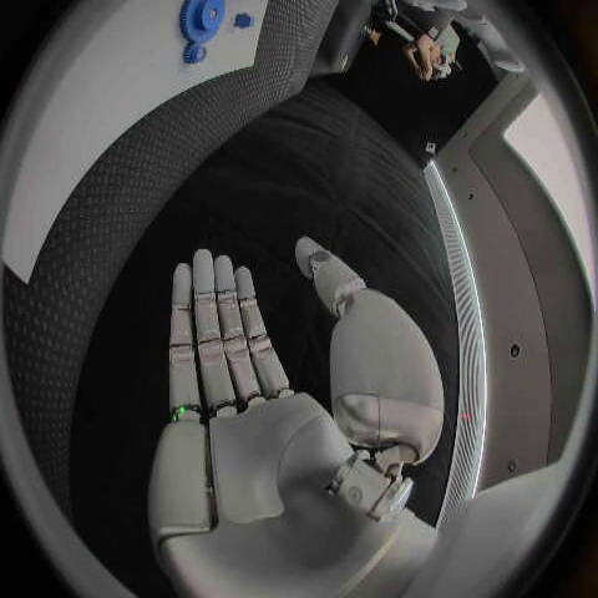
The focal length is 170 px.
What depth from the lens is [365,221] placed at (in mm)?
832

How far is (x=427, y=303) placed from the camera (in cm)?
82.9

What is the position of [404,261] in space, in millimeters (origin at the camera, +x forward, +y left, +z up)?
(852, -644, 179)

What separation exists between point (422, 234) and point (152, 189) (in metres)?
1.548

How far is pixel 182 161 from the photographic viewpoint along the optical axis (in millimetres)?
188

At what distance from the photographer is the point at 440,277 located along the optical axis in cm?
99.3

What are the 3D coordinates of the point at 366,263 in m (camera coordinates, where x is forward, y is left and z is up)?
(0.733, -0.338, 0.133)

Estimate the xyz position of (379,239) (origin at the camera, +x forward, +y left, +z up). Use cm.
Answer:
(82.1, -46.1, 25.7)

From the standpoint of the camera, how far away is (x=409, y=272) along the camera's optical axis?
840mm

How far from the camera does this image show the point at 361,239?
772mm

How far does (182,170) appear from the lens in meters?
0.197

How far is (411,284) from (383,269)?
0.235 m

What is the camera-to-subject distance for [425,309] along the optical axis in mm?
801

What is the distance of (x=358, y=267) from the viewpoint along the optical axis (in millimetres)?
703
